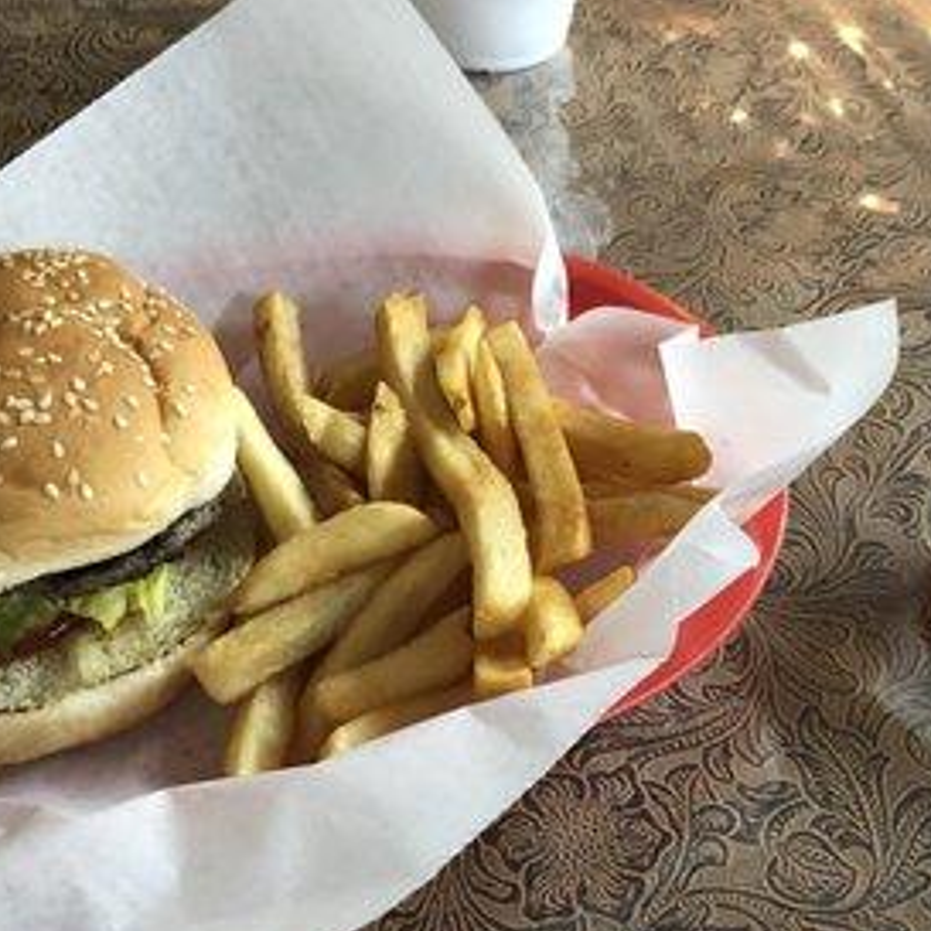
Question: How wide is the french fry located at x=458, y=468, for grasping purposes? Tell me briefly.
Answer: Somewhere near 0.012 m.

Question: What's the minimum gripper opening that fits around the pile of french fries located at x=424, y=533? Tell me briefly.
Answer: About 0.103 m, judging by the image.

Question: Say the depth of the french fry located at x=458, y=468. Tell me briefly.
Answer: 0.536 m or so.

